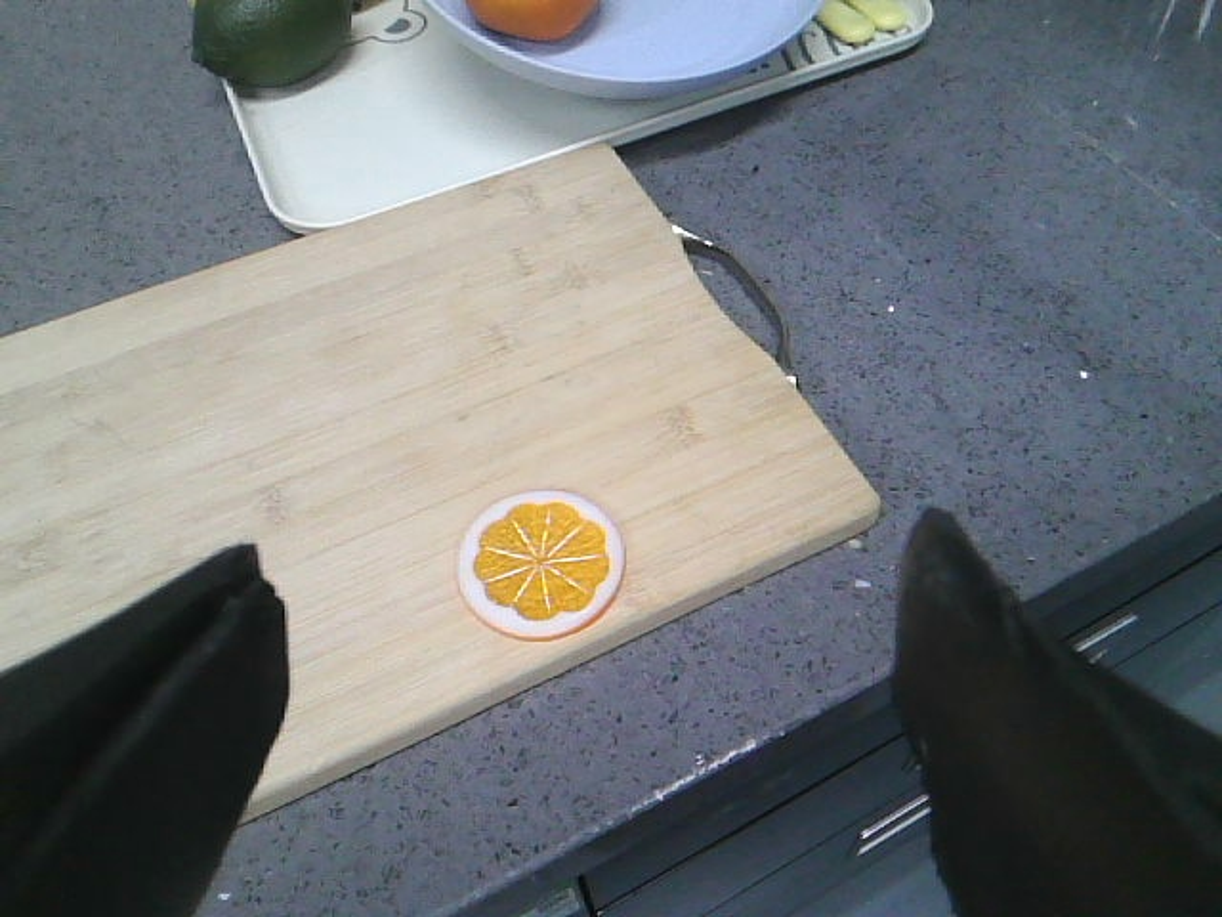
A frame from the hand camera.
<question>Give the depth of the plate relative to the camera.</question>
<answer>53.9 cm.</answer>
<question>Give me the range from the camera to the tray at pixel (409, 119).</question>
<answer>51.0 cm.</answer>
<question>gripper aperture needed for the orange slice at pixel (541, 554)?</question>
<answer>5.8 cm.</answer>
<question>What's the distance from my viewpoint to the orange slice at pixel (541, 554)?</question>
<answer>32.7 cm.</answer>
